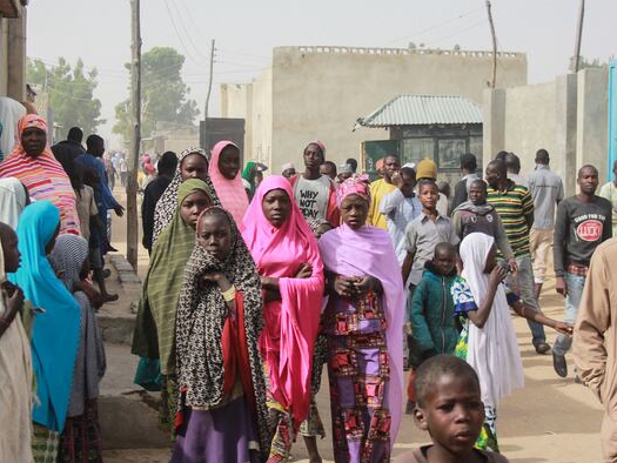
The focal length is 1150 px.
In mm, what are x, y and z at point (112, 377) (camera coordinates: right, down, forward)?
(-1406, 1048, 8199)

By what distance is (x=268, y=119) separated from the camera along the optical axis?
44.1 m

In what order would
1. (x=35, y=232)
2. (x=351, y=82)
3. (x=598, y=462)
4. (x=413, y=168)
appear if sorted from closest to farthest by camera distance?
(x=35, y=232)
(x=598, y=462)
(x=413, y=168)
(x=351, y=82)

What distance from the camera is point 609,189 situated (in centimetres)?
1475

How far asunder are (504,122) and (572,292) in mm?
15421

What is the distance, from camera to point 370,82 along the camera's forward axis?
41641 millimetres

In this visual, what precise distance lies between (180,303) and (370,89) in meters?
36.3

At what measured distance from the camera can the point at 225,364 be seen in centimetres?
572

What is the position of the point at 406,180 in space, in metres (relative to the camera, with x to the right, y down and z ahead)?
(0.98, -0.51, 11.59)

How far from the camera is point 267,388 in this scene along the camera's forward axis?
20.8ft

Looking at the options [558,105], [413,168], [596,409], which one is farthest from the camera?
[558,105]

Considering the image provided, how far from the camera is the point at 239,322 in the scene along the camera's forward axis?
230 inches

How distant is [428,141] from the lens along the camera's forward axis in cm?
3156

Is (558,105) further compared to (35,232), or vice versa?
(558,105)

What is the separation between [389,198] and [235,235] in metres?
5.83

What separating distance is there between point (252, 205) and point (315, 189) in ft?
13.5

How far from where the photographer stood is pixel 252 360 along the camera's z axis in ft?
19.1

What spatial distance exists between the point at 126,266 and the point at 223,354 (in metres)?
9.49

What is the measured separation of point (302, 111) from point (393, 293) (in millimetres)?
35214

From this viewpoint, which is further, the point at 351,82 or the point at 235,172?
the point at 351,82

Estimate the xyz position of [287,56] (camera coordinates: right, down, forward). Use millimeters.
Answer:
(-759, -6255, 41128)

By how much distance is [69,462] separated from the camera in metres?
6.35

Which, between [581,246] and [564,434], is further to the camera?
[581,246]
